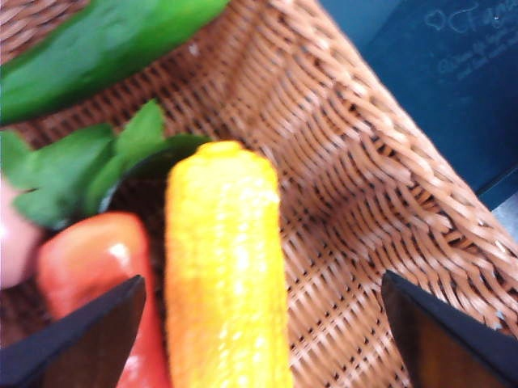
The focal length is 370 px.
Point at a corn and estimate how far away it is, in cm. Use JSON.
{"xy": [226, 275], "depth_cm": 12.5}
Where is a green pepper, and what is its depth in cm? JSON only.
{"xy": [97, 48], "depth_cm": 14.9}
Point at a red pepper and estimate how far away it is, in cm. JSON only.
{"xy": [105, 275], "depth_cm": 13.0}
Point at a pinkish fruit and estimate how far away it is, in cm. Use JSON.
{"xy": [12, 251], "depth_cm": 13.9}
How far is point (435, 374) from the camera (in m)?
0.091
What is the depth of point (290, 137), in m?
0.168
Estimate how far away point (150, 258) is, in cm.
14.6
